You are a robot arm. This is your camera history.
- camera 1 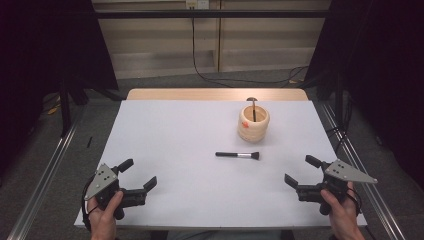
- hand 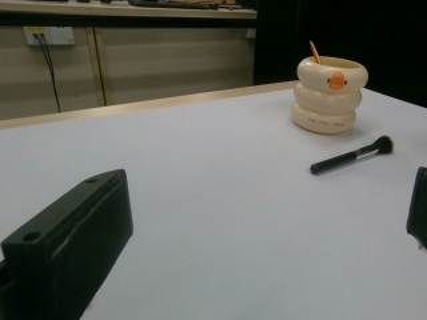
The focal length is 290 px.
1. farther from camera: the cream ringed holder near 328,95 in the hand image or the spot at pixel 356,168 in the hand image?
cream ringed holder near 328,95 in the hand image
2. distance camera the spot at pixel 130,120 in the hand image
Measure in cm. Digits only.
43.8
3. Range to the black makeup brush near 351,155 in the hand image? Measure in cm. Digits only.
35.0
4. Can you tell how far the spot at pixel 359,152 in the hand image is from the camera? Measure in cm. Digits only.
35.6
